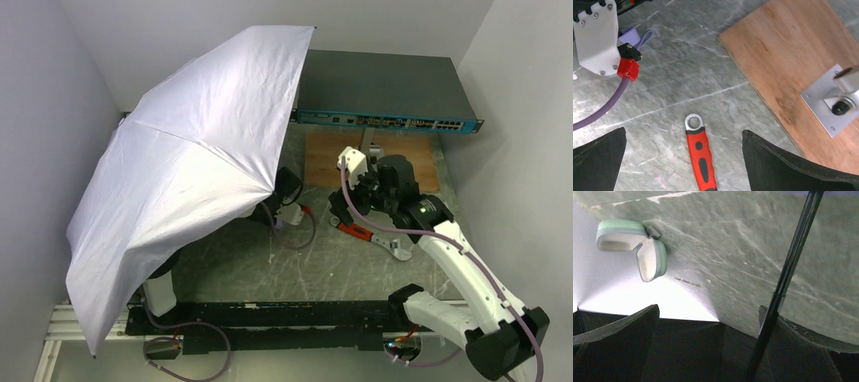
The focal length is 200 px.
I want to know the distance between the gripper fingertips and the lavender strap at (637, 37). [m] Round it. Number only.
0.25
Compare the red-handled wrench at (701, 159) and the wooden board at (792, 66): which is nearer the fingertips?
red-handled wrench
Relative to where the hand is now, is the metal bracket at (832, 105) left or right?
right
How far is the metal bracket at (832, 105) in front of your fingers, counting only the direction they point (m)? Round it. Number only.
0.15
